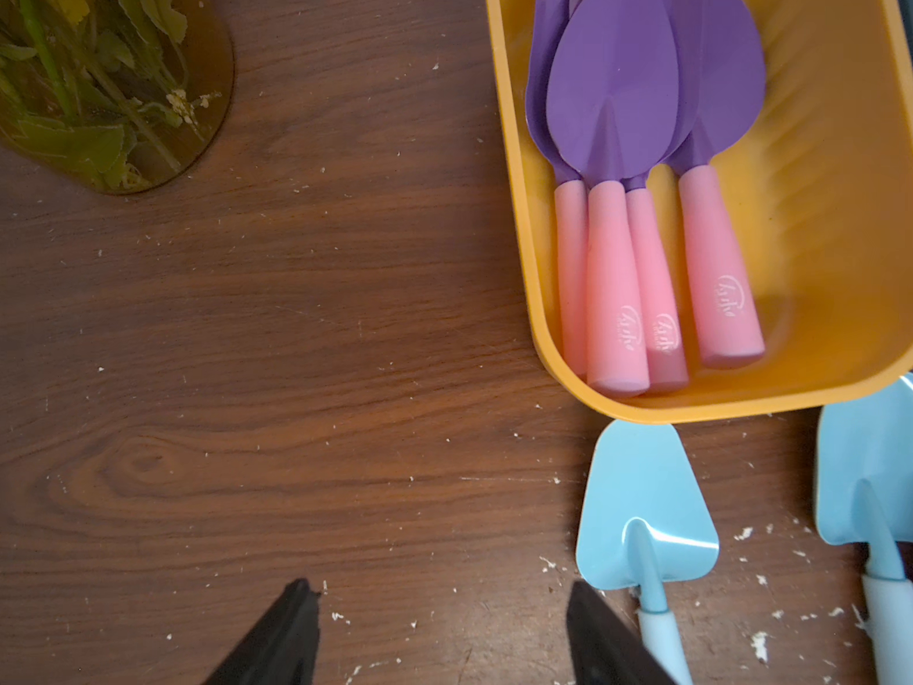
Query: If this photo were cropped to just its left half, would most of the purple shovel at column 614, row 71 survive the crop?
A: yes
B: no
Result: B: no
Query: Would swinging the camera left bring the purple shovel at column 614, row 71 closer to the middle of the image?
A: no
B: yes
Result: A: no
